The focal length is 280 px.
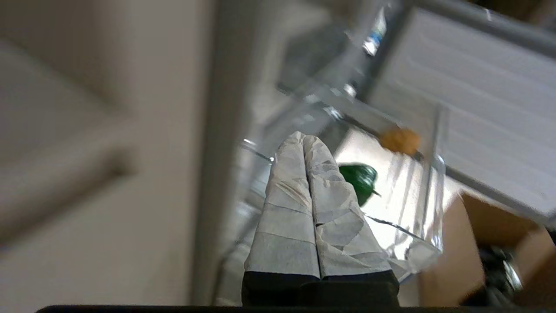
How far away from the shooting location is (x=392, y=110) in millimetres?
683

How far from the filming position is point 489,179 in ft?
2.136
